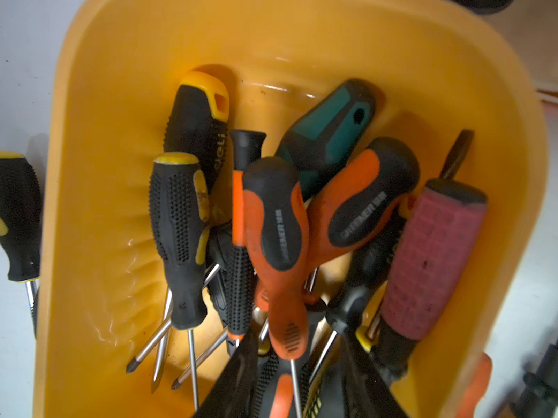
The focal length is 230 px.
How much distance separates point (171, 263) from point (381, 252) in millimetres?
98

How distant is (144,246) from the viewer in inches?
5.46

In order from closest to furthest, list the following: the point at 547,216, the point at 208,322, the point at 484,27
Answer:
1. the point at 484,27
2. the point at 547,216
3. the point at 208,322

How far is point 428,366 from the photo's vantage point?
3.40 inches

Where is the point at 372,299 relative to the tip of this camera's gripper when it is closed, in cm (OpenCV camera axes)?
(4.4, -0.5, 2.8)

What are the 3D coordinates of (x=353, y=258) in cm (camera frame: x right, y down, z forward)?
(3.9, 2.4, 11.9)

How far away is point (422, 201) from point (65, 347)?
6.34 inches

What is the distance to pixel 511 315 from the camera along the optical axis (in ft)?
0.416

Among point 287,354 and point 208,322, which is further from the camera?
point 208,322

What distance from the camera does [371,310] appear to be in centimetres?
12.7

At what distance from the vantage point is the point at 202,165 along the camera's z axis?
123 mm

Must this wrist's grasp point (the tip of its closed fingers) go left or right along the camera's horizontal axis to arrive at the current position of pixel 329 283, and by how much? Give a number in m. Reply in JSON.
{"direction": "right", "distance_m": 0.024}

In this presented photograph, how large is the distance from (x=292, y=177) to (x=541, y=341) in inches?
6.77

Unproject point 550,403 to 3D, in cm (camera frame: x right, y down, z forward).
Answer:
(14.5, 9.7, 11.5)

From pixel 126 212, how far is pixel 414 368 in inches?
5.81

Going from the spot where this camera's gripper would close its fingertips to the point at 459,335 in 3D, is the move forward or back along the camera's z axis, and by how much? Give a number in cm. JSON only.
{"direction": "back", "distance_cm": 1.9}

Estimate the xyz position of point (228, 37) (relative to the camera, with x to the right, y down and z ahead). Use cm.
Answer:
(-2.2, -7.2, 10.7)

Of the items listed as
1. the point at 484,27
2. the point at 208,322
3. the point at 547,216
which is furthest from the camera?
the point at 208,322

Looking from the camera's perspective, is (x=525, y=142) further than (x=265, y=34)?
No

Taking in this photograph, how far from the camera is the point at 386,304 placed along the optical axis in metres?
0.091

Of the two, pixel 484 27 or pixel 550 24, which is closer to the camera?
pixel 484 27

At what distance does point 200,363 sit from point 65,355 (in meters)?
0.073

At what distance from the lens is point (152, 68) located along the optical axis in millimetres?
107

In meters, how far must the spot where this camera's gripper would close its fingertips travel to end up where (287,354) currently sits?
0.014

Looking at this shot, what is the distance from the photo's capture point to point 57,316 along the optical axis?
0.106 metres

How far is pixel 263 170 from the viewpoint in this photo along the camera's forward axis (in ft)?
0.289

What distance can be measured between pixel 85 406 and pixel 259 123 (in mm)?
168
